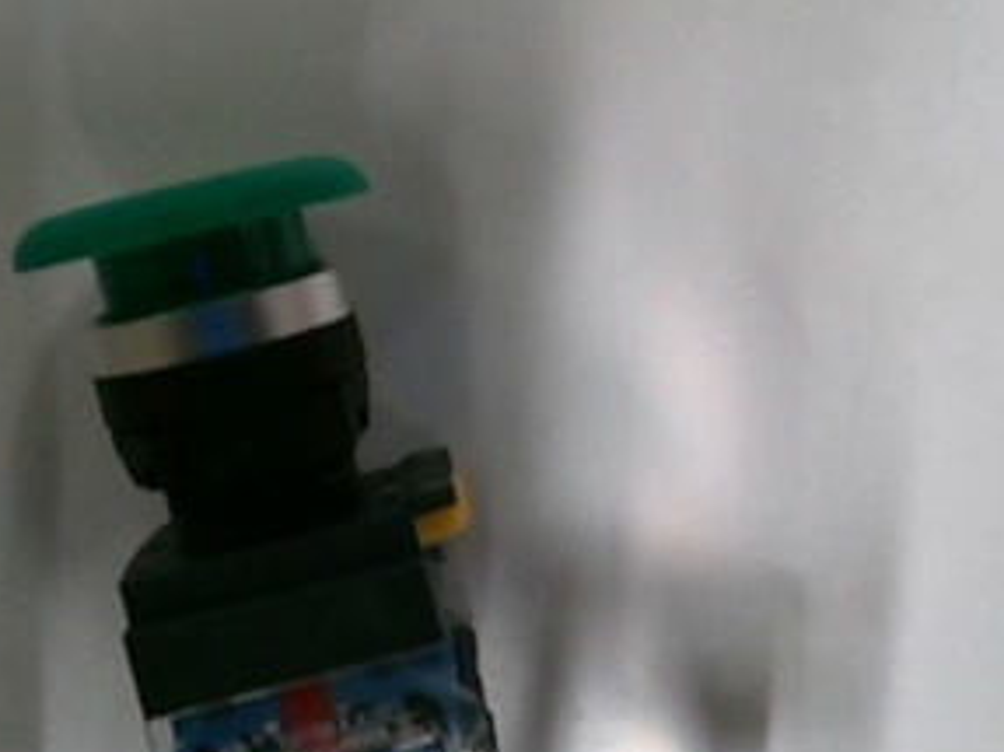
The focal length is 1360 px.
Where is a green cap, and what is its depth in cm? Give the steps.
Position in the image: (204, 239)
Edge pixels: (180, 183), (208, 298)
Apparent span = √((208 - 180)² + (298 - 183)²) = 118 px
Physical span ≈ 1.2 cm
Distance from the camera = focal length · physical span / apparent span = 1360 · 1.2 / 118 = 13.8 cm
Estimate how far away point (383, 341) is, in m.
0.175
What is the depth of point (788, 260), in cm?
17.6
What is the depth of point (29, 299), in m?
0.173
